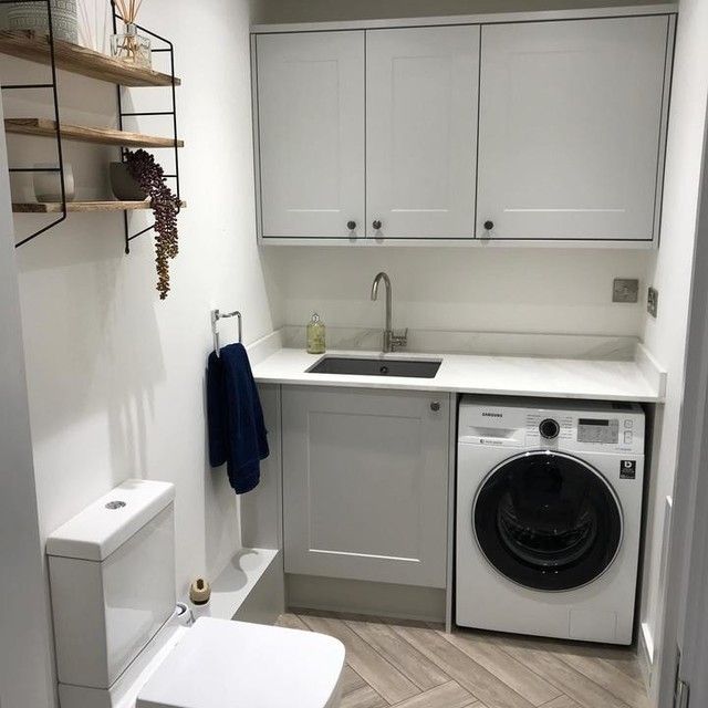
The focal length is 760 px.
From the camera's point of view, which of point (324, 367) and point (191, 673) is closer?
point (191, 673)

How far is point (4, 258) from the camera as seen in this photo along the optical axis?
72 cm

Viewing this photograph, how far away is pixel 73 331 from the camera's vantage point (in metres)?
1.80

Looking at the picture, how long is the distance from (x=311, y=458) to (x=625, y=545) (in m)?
1.17

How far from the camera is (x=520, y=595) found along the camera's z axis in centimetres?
278

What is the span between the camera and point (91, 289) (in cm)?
187

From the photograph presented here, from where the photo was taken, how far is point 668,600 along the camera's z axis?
794 mm

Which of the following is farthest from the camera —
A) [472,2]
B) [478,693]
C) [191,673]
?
[472,2]

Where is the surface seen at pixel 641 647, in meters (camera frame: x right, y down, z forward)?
(1.01, 1.03, 2.68)

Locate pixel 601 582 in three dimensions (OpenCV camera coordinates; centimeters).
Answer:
(88, 81, 270)

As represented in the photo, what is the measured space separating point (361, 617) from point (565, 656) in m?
0.78

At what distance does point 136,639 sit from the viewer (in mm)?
1929

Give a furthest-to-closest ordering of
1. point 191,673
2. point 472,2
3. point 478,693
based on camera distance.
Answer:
point 472,2
point 478,693
point 191,673

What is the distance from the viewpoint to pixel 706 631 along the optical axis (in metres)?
0.72

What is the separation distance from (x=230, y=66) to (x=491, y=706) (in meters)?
2.39

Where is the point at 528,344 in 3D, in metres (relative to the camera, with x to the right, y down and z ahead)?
(0.75, -0.04, 3.27)

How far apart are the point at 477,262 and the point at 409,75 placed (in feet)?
2.72

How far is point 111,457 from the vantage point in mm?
2002

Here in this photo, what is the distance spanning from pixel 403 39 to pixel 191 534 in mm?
1949

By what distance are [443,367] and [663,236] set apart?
0.94 metres

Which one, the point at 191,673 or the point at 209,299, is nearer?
the point at 191,673

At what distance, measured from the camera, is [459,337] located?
3.33 meters

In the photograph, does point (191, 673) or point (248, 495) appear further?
point (248, 495)
